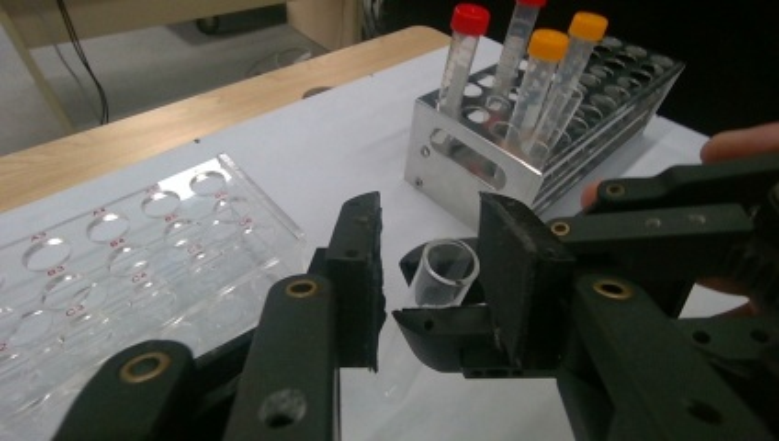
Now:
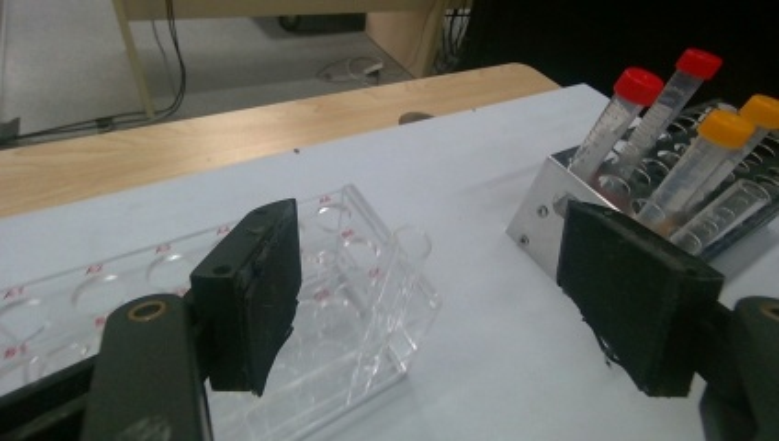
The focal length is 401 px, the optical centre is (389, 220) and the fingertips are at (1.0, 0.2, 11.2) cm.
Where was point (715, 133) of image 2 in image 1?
[541, 51]
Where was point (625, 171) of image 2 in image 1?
[486, 101]
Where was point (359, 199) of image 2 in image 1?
[233, 164]
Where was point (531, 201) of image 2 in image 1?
[414, 143]
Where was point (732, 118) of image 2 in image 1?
[550, 35]
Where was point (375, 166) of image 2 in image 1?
[276, 142]
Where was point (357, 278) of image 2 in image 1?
[232, 229]
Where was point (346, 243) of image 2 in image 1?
[222, 203]
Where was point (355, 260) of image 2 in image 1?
[230, 215]
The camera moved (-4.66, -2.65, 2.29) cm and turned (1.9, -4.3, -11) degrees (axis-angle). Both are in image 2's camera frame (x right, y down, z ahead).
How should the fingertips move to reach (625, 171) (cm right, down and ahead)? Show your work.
Same point in image 1: (486, 101)
Lens distortion: small
Without the rotation = (486, 101) rotated by (-1.9, 4.3, 11) degrees = (538, 136)
Shift in x = 538 − 625 = -87 px
Pixels from centre = 538 − 389 = 149 px
Depth = (focal length × move right − pixels from centre × move ahead) ÷ shift = (401 × (-4.66) − 149 × 2.29) ÷ (-87) = (-1868.66 − 341.21) ÷ (-87) = -2209.87 ÷ (-87) = 25.4 cm
Right of the camera ≈ 15.1 cm
Down from the camera ≈ -3.1 cm
Offset = (right, down, depth) − fingertips = (15.1, -3.1, 25.4) − (1.0, 0.2, 11.2) = (14.1, -3.3, 14.2) cm
Would closing now pinch that exact spot? no
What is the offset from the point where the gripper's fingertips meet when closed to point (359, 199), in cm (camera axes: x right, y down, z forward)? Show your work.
Same point in image 1: (233, 164)
Lens distortion: small
Without the rotation = (233, 164) rotated by (-1.9, 4.3, 11) degrees = (279, 154)
Shift in x = 279 − 359 = -80 px
Pixels from centre = 279 − 389 = -110 px
Depth = (focal length × move right − pixels from centre × move ahead) ÷ shift = (401 × (-4.66) − (-110) × 2.29) ÷ (-80) = (-1868.66 − (-251.9)) ÷ (-80) = -1616.76 ÷ (-80) = 20.2 cm
Right of the camera = (x − centre x) × depth ÷ focal length = (359 − 389) × 20.2 ÷ 401 = -1.5 cm
Down from the camera = (y − centre y) × depth ÷ focal length = (199 − 220) × 20.2 ÷ 401 = -1.1 cm
Offset = (right, down, depth) − fingertips = (-1.5, -1.1, 20.2) − (1.0, 0.2, 11.2) = (-2.5, -1.3, 9.0) cm
Would closing now pinch that exact spot? no
